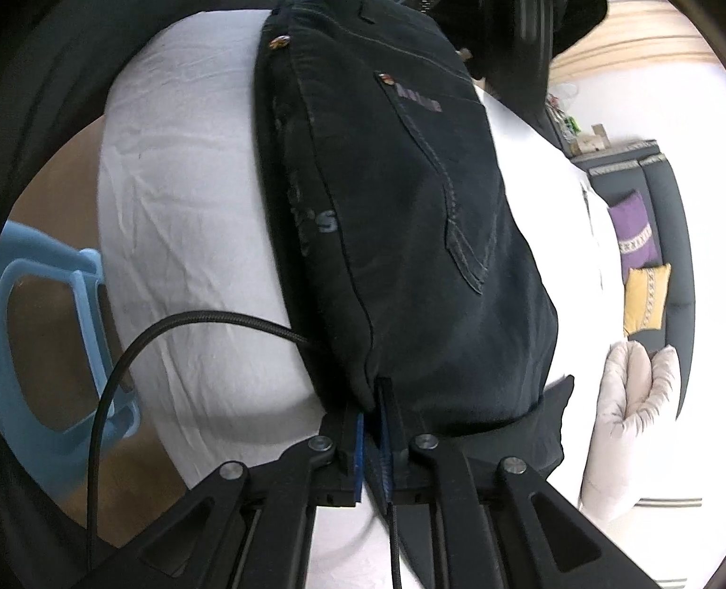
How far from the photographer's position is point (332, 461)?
75mm

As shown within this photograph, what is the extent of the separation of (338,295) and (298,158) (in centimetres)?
7.3

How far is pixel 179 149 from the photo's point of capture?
11.1 centimetres

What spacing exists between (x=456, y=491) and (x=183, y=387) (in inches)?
4.53

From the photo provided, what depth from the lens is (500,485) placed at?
0.059 m

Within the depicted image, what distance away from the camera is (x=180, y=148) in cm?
11.1

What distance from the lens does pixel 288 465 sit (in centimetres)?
6.6

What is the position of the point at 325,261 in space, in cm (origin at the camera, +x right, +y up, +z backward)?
(-1.7, 1.5, -13.5)

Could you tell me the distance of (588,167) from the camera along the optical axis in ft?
4.558

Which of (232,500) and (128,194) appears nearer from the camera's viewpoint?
(232,500)

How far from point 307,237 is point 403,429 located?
95mm

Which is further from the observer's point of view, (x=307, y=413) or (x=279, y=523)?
(x=307, y=413)

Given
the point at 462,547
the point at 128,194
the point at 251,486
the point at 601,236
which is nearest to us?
the point at 462,547

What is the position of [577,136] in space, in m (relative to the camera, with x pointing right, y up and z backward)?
(1.519, 1.162, -1.454)

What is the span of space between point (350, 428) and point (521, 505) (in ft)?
0.195

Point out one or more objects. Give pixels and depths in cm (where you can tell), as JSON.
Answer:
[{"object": "white tabletop", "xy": [185, 210], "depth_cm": 11.2}, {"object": "dark pants", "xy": [412, 229]}]

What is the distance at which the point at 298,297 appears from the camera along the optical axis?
0.140 metres

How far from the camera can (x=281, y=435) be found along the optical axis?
127 millimetres
